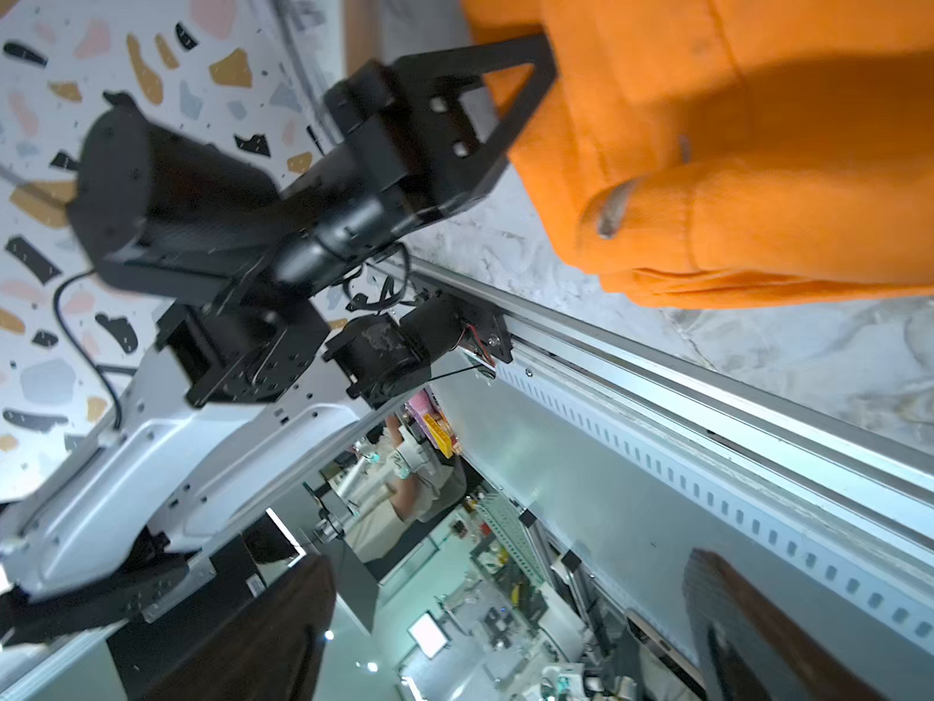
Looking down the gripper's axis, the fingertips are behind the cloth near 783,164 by 0.054 metres.
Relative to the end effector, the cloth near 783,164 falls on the right.
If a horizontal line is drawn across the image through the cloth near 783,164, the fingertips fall below it.
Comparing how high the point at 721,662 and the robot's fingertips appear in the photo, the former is lower.
